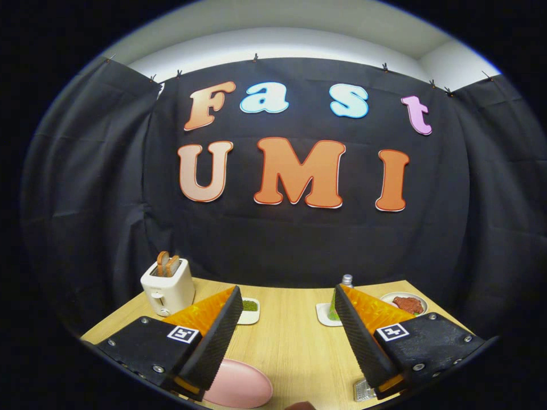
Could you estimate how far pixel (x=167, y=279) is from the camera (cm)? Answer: roughly 44.4 centimetres
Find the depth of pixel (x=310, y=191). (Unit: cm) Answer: roughly 75.8 centimetres
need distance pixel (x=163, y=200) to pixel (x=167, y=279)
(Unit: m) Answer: roughly 0.596 metres
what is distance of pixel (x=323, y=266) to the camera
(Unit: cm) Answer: roughly 78.1 centimetres
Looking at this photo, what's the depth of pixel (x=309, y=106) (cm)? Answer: roughly 71.1 centimetres
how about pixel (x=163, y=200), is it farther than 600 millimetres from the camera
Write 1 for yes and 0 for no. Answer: 1
